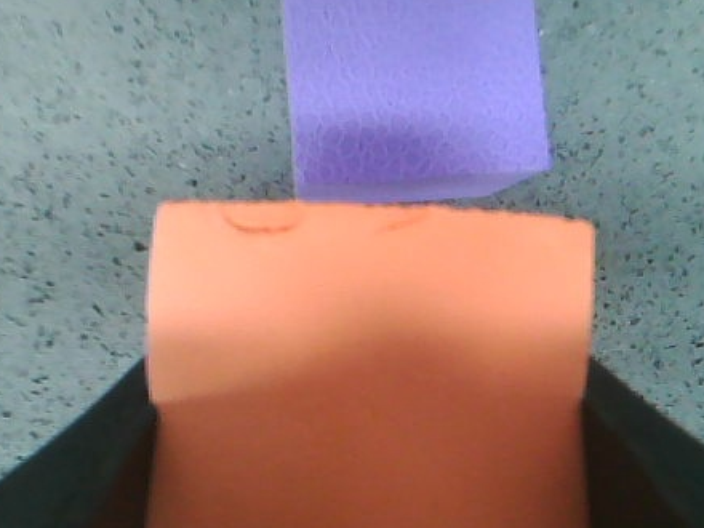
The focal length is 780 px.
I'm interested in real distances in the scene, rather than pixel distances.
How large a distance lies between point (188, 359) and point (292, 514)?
23 mm

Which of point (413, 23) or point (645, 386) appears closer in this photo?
point (413, 23)

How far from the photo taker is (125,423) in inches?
3.72

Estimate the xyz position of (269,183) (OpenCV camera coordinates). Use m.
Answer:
(-0.025, -0.025, 0.239)

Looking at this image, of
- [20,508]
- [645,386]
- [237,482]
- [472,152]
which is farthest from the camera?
[645,386]

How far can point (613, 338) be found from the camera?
0.24 meters

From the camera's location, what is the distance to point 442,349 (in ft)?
0.33

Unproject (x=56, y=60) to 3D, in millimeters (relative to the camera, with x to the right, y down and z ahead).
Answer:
(-89, -62, 237)

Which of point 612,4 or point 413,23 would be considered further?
point 612,4

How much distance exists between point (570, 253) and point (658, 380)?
0.16 meters

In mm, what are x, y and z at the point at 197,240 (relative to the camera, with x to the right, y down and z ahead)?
(-20, -3, 99)

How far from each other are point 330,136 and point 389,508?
0.10 meters

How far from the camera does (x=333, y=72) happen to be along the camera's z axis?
18.2cm

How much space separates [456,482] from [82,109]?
0.18m

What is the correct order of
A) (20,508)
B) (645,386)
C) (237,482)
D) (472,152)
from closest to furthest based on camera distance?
(20,508) → (237,482) → (472,152) → (645,386)

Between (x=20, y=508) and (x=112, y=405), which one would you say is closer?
(x=20, y=508)

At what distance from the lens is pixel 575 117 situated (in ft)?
0.81

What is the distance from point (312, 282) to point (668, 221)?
0.596 feet

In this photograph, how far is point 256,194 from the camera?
0.782ft

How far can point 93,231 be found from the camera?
23.6cm

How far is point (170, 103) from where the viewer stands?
0.24m

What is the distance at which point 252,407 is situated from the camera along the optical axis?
99mm

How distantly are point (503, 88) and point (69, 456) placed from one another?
13.3 centimetres
